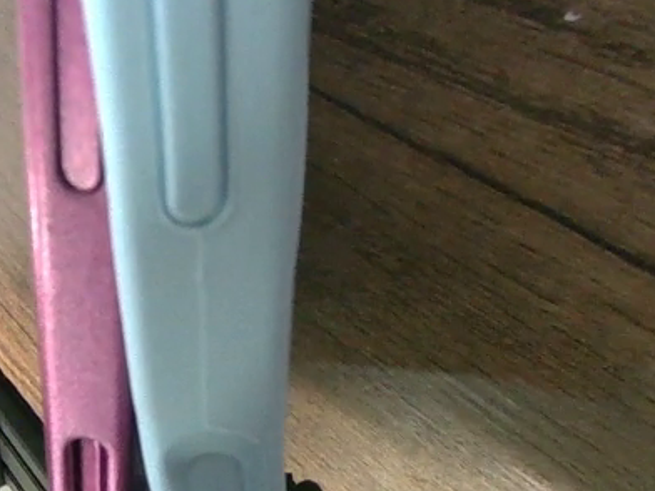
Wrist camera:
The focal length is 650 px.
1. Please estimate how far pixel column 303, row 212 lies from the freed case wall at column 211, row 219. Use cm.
I'd say 7 centimetres.
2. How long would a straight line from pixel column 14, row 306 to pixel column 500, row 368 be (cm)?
Looks like 19 centimetres.
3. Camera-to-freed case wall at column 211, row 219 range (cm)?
Roughly 4 centimetres.
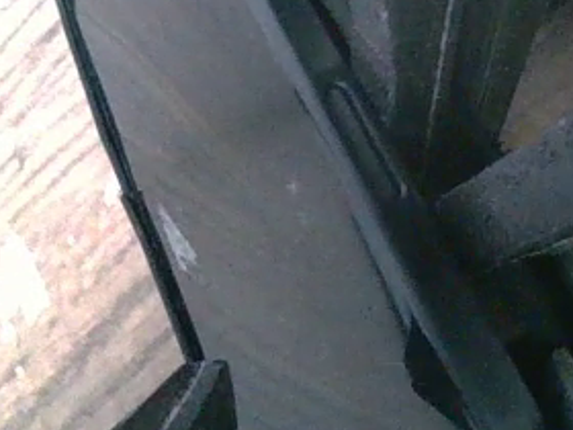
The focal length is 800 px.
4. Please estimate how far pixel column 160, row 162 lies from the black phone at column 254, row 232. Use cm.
I'd say 4 centimetres.
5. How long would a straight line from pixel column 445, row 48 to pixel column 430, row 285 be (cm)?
Looks like 3 centimetres.
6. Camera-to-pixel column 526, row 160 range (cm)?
Roughly 7 centimetres.
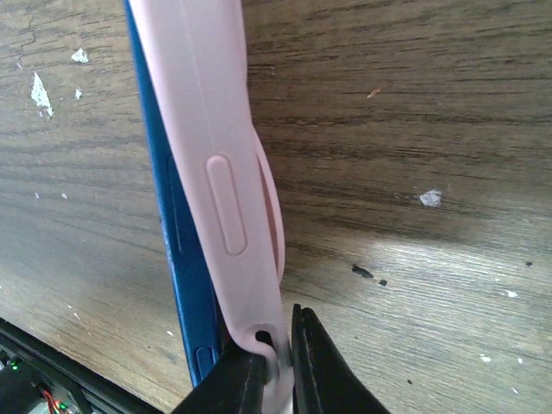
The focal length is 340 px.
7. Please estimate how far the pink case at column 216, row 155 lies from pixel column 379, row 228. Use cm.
I'd say 7 centimetres.
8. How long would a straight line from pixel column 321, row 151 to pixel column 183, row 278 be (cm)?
Looks like 6 centimetres.
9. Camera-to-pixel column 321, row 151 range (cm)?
Roughly 10 centimetres.
